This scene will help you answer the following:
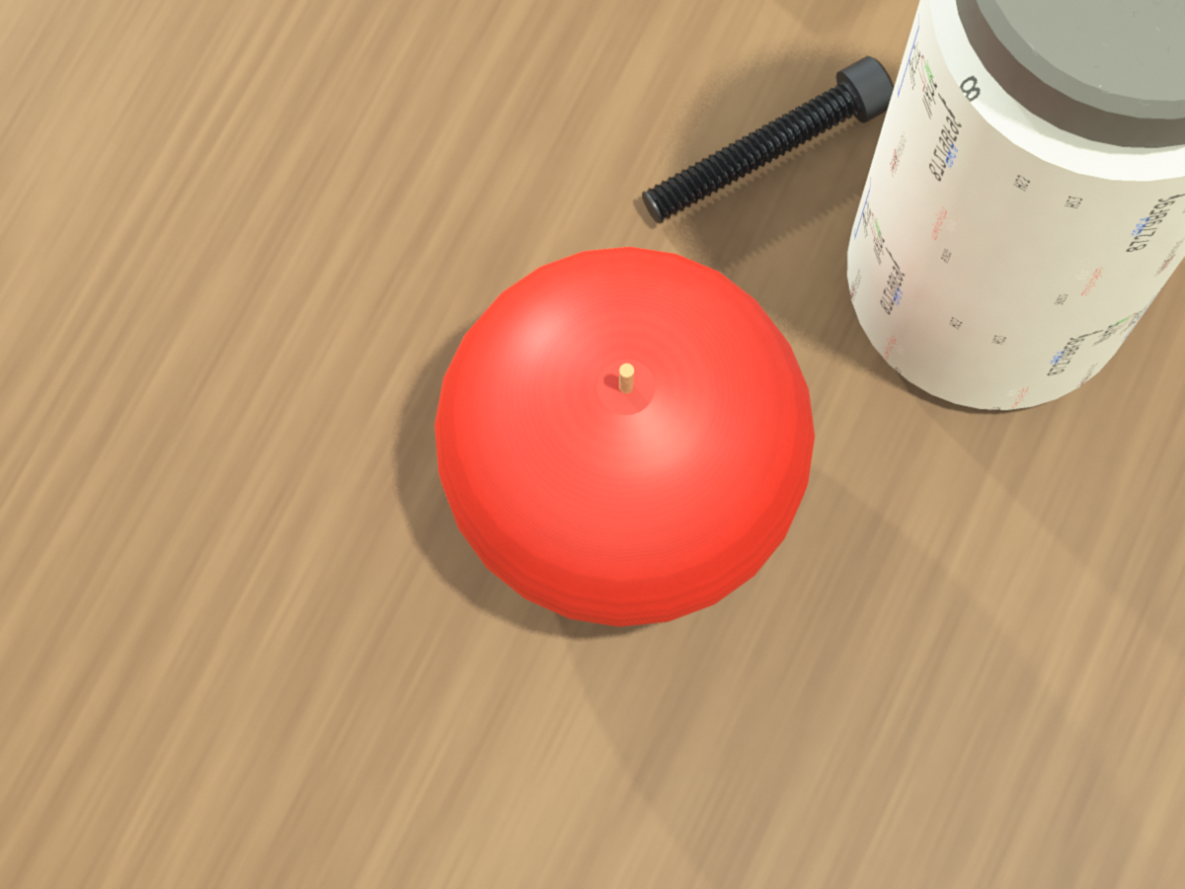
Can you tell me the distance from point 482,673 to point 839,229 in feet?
0.398

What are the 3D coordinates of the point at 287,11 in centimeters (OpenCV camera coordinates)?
(-6.7, -9.5, 50.4)

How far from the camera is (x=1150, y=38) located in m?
0.336

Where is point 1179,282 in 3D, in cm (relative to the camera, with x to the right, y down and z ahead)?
(12.4, -3.4, 48.7)

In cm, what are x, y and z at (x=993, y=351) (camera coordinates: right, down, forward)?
(7.6, -1.8, 43.8)

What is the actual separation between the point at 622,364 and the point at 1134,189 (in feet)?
0.311

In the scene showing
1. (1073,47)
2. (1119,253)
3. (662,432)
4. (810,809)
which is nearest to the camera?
(1073,47)

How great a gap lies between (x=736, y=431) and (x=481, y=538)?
0.053 meters

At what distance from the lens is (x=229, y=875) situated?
45.5cm

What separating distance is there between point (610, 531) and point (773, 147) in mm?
113

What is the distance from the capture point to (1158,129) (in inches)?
13.35

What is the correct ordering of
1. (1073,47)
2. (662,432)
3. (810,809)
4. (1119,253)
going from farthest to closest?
(810,809)
(662,432)
(1119,253)
(1073,47)

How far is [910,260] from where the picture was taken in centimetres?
42.4

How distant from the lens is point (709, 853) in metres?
0.456

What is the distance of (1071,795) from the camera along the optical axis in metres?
0.459

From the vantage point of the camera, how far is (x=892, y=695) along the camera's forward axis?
0.464m

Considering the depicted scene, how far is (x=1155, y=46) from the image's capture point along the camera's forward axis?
13.23 inches

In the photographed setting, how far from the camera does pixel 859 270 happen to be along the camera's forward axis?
0.464 metres

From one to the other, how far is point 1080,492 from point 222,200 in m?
0.191

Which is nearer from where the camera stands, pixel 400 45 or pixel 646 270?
pixel 646 270

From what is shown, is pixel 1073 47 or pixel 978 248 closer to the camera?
pixel 1073 47

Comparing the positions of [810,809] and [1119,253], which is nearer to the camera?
[1119,253]
